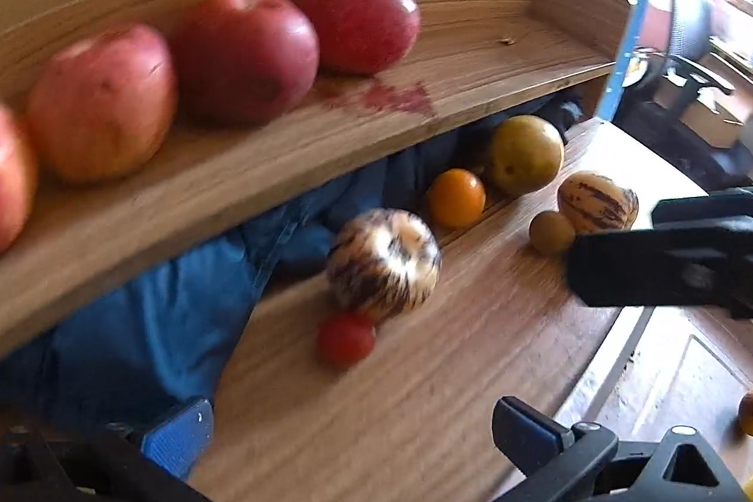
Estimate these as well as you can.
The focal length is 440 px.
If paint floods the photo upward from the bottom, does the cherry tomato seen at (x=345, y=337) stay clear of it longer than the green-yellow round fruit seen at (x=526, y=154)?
No.
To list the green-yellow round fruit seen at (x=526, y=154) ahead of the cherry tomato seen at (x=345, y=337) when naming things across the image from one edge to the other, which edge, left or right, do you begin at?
Right.
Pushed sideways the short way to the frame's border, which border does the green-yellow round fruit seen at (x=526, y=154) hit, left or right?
Right.
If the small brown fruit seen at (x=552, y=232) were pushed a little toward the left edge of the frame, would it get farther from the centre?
No.
